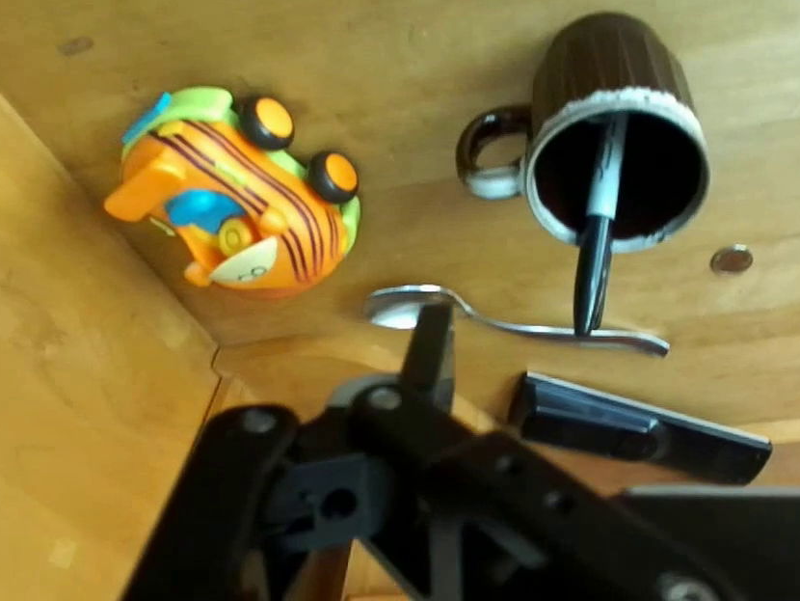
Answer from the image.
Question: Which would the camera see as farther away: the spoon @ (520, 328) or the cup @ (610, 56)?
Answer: The spoon.

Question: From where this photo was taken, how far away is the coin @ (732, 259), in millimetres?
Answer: 421 mm.

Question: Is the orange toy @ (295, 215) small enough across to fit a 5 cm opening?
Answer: No.

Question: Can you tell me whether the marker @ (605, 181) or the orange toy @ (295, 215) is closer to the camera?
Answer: The marker.

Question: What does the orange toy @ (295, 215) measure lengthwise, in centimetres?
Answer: 10.9 cm.

